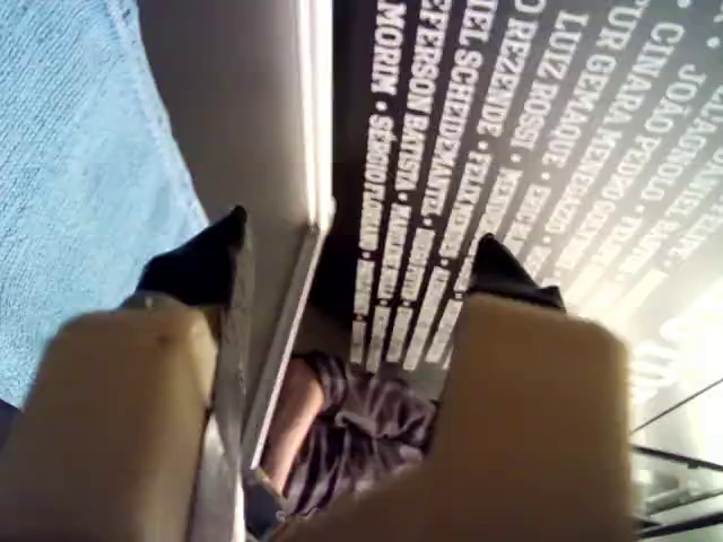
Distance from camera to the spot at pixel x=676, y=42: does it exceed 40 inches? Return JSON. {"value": false}
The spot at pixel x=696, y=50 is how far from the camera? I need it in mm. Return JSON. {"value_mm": 559}
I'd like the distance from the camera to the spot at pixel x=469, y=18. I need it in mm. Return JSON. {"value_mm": 592}
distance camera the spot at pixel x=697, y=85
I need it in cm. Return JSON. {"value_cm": 58.9}
